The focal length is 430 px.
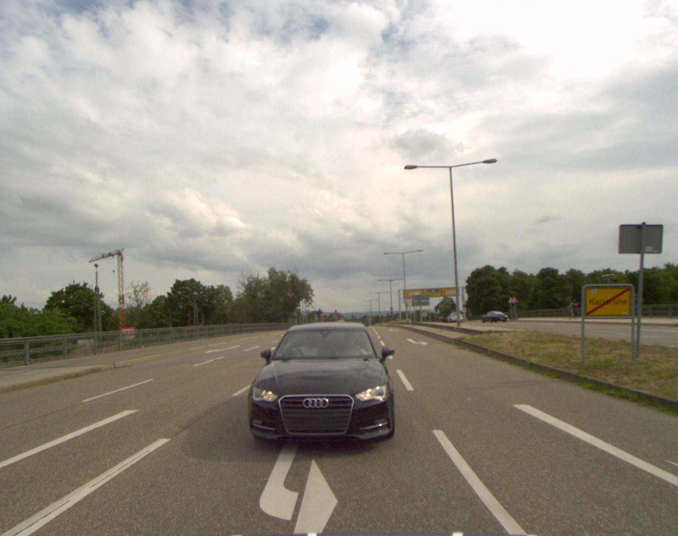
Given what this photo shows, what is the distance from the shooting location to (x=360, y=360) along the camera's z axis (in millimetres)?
6736

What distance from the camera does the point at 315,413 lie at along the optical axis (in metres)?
4.56

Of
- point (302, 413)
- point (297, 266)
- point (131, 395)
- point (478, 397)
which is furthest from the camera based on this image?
point (297, 266)

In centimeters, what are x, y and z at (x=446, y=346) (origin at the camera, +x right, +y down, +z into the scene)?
(471, 352, 1918)

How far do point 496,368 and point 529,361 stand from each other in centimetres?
85

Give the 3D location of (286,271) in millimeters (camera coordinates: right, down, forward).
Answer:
(-9040, 848, 72701)

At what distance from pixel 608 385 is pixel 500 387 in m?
1.88

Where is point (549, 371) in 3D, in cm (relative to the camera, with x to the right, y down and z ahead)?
(472, 237, 986)

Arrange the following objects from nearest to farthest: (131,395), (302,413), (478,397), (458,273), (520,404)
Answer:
(302,413), (520,404), (478,397), (131,395), (458,273)

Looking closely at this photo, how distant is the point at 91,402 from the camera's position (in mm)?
8918

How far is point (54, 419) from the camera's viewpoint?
7.23 meters

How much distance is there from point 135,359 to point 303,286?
55229 millimetres

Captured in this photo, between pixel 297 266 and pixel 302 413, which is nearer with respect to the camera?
pixel 302 413

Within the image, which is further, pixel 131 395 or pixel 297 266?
pixel 297 266

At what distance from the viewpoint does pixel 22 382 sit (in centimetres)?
1138

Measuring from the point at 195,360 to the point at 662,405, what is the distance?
15.0 meters

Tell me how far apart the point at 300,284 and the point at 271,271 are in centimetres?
538

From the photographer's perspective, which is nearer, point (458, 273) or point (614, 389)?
point (614, 389)

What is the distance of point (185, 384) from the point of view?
10621 mm

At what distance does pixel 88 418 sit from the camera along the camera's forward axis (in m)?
7.26

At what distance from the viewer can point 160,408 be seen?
792cm

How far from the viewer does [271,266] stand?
233 ft

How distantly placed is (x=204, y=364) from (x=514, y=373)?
10334 millimetres
